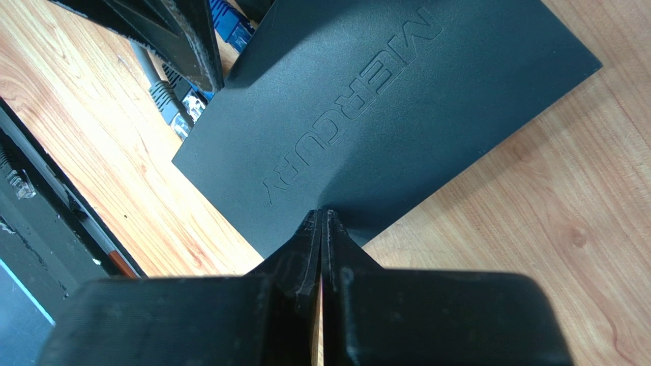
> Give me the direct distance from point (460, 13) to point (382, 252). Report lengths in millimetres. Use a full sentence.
A straight line from point (460, 13) to point (382, 252) would be 118 mm long.
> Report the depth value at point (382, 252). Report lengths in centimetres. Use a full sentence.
Measured from the camera, point (382, 252) is 17.8 cm away.
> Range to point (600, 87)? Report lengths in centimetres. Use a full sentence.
From the viewpoint of this photo, point (600, 87) is 12.2 cm away.
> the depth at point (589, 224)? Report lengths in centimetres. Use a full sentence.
Along the camera's viewing axis, point (589, 224) is 13.9 cm out.
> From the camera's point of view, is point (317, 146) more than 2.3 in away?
yes
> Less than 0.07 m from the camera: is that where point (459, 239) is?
no
